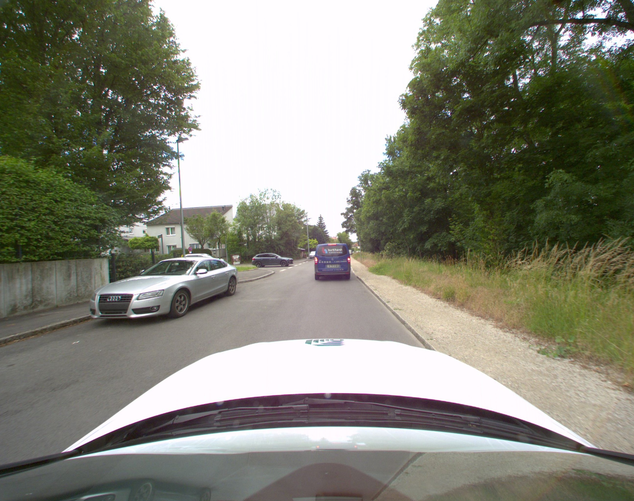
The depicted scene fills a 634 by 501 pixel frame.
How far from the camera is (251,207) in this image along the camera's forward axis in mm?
32807

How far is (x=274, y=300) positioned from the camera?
7.37 metres

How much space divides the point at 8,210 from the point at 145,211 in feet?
16.0

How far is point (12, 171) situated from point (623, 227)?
1607 cm

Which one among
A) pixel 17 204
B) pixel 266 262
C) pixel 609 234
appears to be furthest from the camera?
pixel 266 262

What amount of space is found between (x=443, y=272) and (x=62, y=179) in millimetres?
12363

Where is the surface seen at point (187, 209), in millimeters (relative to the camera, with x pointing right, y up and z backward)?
(-24157, 7139, -42905)

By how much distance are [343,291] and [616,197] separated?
8606 mm

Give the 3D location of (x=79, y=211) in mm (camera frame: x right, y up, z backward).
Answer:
(-7134, 1100, -6982)

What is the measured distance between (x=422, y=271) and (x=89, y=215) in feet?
38.2

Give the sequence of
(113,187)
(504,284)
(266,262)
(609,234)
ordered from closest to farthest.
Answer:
1. (504,284)
2. (609,234)
3. (113,187)
4. (266,262)

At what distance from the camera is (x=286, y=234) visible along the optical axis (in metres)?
39.7

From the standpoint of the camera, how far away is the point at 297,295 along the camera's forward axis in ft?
26.4

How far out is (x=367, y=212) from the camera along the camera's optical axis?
73.6 ft

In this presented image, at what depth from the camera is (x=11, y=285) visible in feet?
17.9

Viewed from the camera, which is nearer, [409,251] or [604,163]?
[604,163]

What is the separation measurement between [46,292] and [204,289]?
12.7ft

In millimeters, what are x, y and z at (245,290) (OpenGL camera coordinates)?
(-2958, -1611, -9291)

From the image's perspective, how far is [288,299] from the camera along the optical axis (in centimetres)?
738

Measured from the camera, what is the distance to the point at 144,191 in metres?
10.3

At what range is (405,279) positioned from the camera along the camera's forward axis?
969 cm

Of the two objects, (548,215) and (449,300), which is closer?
(449,300)

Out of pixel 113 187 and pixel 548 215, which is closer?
pixel 548 215
